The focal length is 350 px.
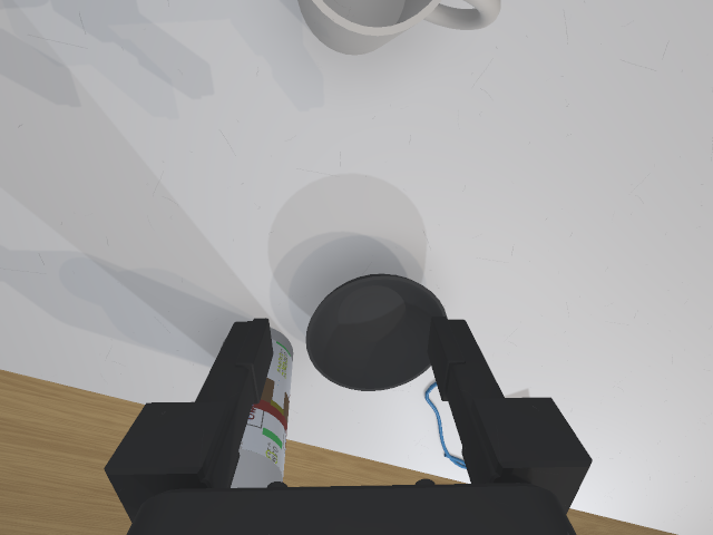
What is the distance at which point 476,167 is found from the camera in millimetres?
275

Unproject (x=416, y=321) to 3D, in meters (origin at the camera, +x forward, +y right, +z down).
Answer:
(0.325, 0.056, 0.051)

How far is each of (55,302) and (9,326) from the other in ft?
0.159

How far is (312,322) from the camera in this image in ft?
0.916

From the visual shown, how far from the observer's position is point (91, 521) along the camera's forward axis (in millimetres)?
1386

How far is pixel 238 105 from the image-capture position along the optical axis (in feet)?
0.780

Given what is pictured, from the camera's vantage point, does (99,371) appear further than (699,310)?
No

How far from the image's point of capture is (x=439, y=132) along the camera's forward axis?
0.260m

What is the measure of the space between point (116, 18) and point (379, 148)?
7.13 inches

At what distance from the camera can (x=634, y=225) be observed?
0.315 meters

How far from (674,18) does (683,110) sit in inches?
2.70

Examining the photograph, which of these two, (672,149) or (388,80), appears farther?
(672,149)

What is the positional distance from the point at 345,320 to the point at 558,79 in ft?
0.834

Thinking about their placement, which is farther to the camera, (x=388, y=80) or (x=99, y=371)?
(x=99, y=371)

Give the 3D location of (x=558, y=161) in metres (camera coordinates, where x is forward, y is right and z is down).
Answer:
(0.280, 0.163, -0.086)

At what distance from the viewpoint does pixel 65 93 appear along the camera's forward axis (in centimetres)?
22.4

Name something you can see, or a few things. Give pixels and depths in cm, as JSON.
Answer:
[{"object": "bowl", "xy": [373, 332], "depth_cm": 33.5}]

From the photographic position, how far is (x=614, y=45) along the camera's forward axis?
24.5 cm
